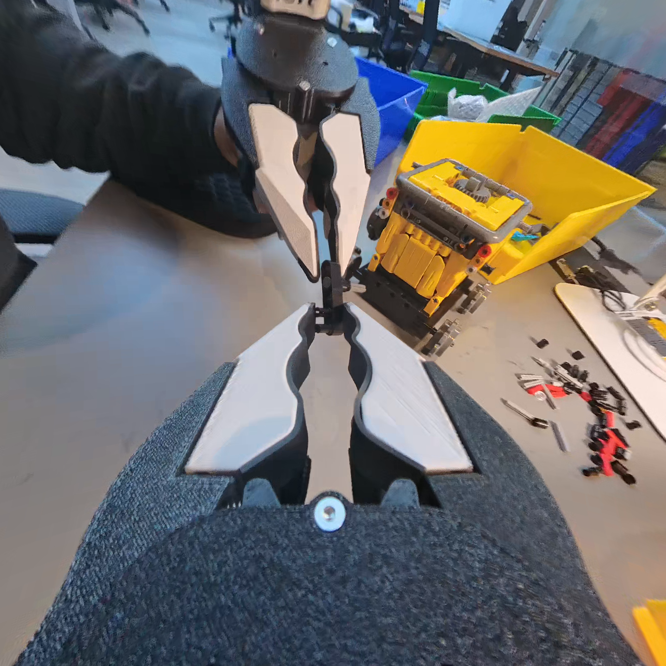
(1) Does the desk near column 144, row 288 appear closer to the camera than the point at column 362, row 421 in this picture?
Solution: no
(2) Does the point at column 597, row 438 appear closer to the camera than the point at column 643, row 211 in this picture?
Solution: yes
(3) Does the point at column 551, row 352 appear closer to the camera than the point at column 307, row 633 in this picture?
Solution: no
(4) I want to know how far the point at column 172, row 102 is from the camera.
Solution: 22.7 cm
(5) Where along the depth axis is the point at column 94, row 307, counting from the camera?
Solution: 21.2 cm
(6) how far is the desk near column 144, row 288 from the point at column 362, row 421 in real life
Solution: 23.6 cm
